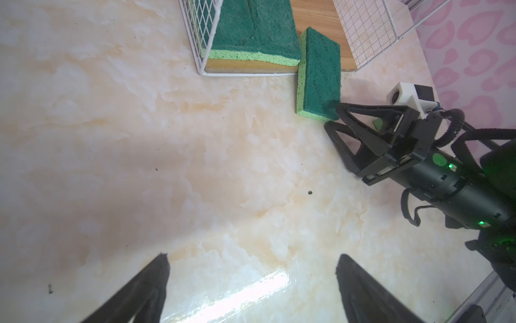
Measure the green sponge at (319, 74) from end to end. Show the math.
Real span: about 12.7 cm
Endpoints: (317, 119), (321, 34)
Apparent span = sqrt((321 - 317)^2 + (119 - 34)^2) = 85 px
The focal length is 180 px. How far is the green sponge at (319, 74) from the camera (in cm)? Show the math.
Distance = focal length * real span / apparent span = 180 * 12.7 / 85 = 26.9 cm
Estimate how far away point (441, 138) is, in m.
0.216
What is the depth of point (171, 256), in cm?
16.6
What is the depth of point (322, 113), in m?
0.261
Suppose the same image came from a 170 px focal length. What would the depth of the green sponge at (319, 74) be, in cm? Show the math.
Distance = focal length * real span / apparent span = 170 * 12.7 / 85 = 25.4 cm
